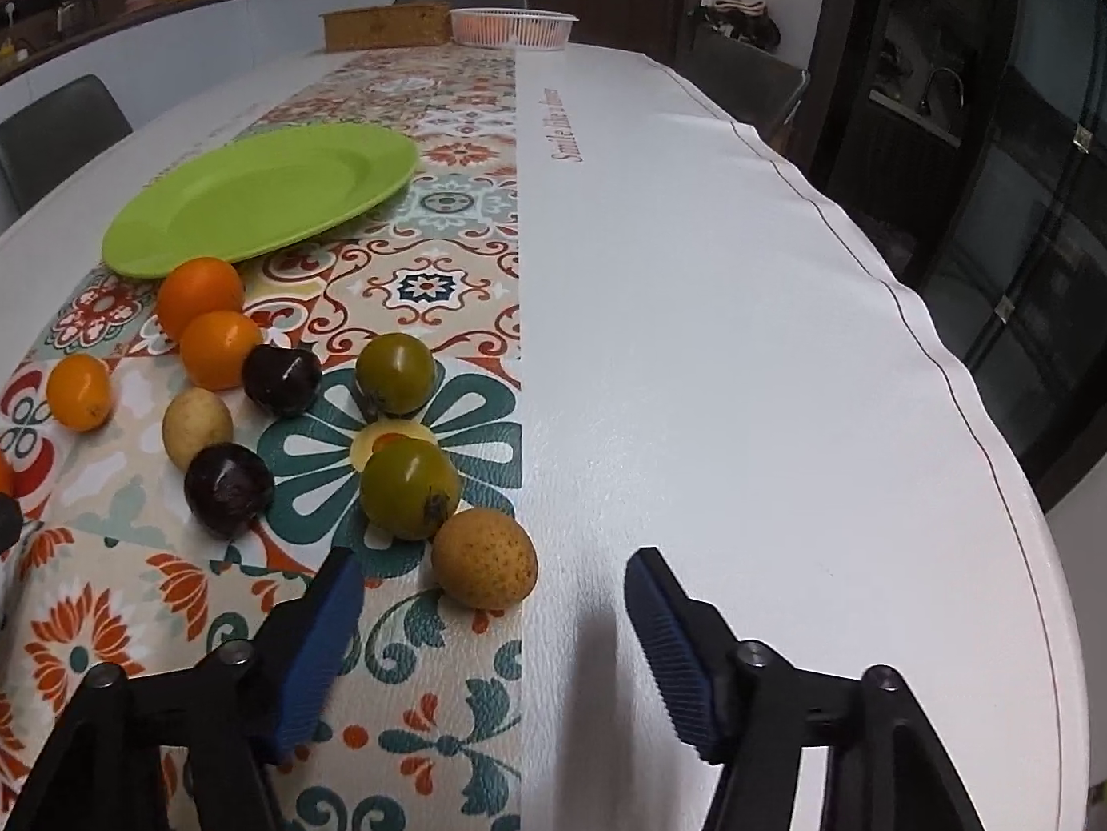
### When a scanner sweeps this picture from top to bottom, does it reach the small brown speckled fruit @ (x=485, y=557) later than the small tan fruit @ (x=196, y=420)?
yes

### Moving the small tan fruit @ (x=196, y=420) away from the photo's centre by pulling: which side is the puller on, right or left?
left

